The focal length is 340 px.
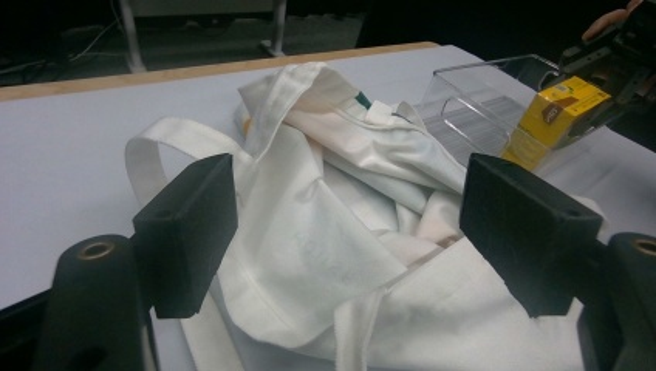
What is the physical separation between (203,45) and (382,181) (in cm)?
190.5

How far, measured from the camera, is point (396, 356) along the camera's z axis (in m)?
0.190

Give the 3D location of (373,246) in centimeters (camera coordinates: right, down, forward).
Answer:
(3.0, 4.1, 22.4)

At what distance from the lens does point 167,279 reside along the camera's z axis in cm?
7.4

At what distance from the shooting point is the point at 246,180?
0.216 m

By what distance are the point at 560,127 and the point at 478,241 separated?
298 mm

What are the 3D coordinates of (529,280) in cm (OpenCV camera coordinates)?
(4.8, 2.2, 7.9)

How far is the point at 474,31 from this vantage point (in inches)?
47.25

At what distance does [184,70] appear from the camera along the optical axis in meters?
0.467

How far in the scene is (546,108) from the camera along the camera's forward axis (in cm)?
32.7

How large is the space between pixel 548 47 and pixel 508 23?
161 mm

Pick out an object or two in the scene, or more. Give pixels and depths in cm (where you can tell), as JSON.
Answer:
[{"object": "carton", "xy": [559, 116], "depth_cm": 32.1}, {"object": "tray", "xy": [478, 96]}]

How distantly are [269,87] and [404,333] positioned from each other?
199mm

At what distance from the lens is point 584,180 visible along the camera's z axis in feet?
1.422

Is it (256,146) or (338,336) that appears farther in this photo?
(256,146)

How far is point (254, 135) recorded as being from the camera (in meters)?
0.248

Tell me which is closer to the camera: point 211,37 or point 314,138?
point 314,138

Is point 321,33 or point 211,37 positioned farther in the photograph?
point 321,33
